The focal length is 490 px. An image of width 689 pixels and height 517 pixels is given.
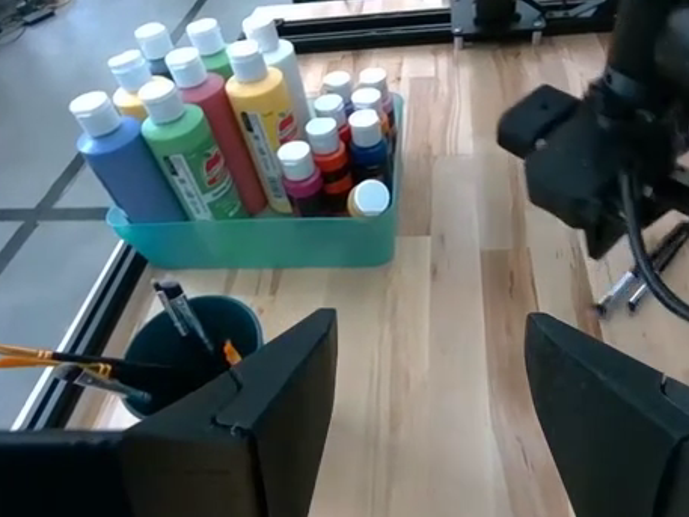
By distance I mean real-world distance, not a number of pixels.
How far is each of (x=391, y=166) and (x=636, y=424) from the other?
1.304 ft

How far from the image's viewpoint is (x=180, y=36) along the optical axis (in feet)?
9.430

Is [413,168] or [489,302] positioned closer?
[489,302]

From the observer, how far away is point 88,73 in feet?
9.042

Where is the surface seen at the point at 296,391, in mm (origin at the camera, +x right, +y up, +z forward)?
(-7, -20, 75)

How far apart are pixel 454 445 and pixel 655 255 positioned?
0.769ft

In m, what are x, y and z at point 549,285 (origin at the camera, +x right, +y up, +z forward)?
(0.170, -0.022, 0.390)

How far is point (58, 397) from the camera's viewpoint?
15.44 inches

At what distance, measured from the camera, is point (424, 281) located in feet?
1.371

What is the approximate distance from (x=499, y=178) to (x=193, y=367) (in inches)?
13.26

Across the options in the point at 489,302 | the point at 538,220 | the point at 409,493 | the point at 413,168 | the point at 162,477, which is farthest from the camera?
the point at 413,168

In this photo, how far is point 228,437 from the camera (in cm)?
5.8

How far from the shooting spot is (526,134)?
0.336 metres

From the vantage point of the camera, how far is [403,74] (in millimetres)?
648

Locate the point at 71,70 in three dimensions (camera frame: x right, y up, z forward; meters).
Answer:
(-1.494, 1.039, 2.816)

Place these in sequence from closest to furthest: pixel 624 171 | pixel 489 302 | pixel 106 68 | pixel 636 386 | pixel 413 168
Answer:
pixel 636 386 < pixel 624 171 < pixel 489 302 < pixel 413 168 < pixel 106 68

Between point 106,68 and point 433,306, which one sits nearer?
point 433,306

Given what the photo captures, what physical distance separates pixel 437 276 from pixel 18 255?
189.6cm

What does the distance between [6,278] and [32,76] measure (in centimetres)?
159.9

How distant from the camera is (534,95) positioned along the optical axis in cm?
35.4

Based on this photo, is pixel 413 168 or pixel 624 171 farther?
pixel 413 168

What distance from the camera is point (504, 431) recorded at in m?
0.321

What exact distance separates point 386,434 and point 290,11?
2.394ft
